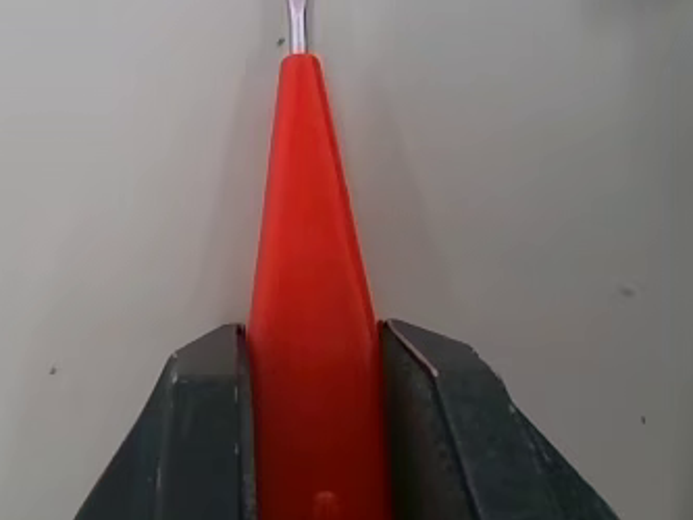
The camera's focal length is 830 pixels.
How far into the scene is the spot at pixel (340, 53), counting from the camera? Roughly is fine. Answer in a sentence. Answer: Looking through the camera, the spot at pixel (340, 53) is about 12 cm away.
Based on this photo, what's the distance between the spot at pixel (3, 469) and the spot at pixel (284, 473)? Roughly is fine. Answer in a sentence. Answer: The spot at pixel (284, 473) lies at a distance from the spot at pixel (3, 469) of about 4 cm.
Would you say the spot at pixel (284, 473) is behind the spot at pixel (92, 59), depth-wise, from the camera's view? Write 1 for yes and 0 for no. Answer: 0
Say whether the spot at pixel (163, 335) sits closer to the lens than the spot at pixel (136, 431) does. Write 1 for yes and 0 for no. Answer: 0
